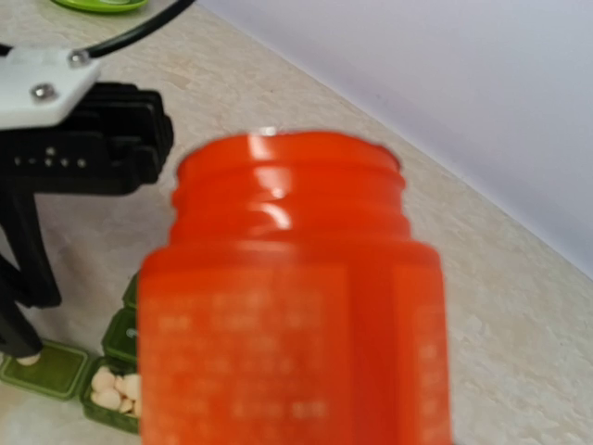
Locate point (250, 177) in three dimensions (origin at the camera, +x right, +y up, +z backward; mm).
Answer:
(-6, 7, -70)

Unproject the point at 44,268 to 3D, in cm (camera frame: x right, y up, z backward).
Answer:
(-10.9, -2.0, -19.4)

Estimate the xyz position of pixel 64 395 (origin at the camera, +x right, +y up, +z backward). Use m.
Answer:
(-0.105, -0.080, -0.198)

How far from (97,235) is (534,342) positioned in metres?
0.352

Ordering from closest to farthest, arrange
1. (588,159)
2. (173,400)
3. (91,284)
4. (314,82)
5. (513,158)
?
(173,400) → (91,284) → (588,159) → (513,158) → (314,82)

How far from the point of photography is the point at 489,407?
0.989 feet

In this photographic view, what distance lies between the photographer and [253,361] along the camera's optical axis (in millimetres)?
58

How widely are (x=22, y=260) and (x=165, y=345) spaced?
160mm

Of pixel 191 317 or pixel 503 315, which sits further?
pixel 503 315

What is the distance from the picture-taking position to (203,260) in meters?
0.063

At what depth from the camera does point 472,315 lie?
0.366 meters

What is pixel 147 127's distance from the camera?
12.9 centimetres

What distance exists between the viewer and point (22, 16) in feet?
1.601

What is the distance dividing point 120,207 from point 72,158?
8.37 inches

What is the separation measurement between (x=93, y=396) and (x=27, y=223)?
0.085 metres

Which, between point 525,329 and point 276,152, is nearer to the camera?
point 276,152

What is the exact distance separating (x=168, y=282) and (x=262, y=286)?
0.57 inches

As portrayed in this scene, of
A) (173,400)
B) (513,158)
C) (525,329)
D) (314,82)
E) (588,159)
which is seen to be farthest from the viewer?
(314,82)

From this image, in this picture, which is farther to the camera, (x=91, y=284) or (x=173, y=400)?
(x=91, y=284)

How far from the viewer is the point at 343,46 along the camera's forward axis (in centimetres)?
60.4

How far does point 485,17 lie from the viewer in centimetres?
48.3

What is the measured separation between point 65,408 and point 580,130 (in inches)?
20.99

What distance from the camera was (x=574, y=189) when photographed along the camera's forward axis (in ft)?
1.611
